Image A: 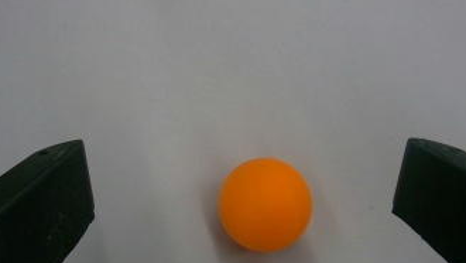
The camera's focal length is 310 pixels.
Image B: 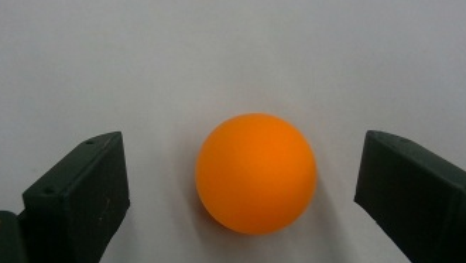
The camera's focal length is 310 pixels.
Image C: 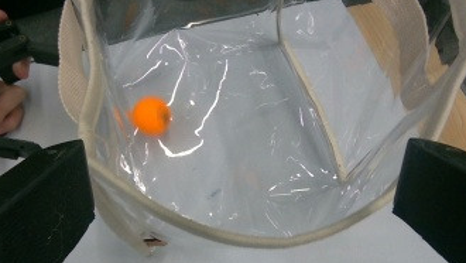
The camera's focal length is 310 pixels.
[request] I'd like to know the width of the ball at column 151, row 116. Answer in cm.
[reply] About 4.4cm
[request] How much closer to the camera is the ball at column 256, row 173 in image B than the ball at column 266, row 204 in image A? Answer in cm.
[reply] 3.0cm
